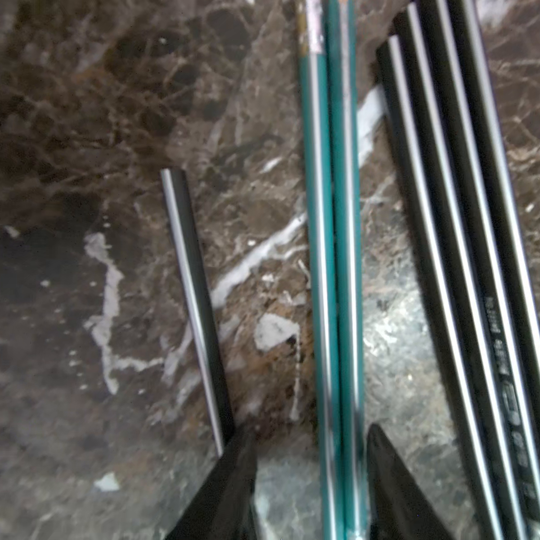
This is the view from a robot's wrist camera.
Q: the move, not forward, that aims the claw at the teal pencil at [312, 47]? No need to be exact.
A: 1 millimetre right and 101 millimetres up should do it.
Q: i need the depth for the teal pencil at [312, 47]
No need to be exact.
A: It's 83 millimetres away.
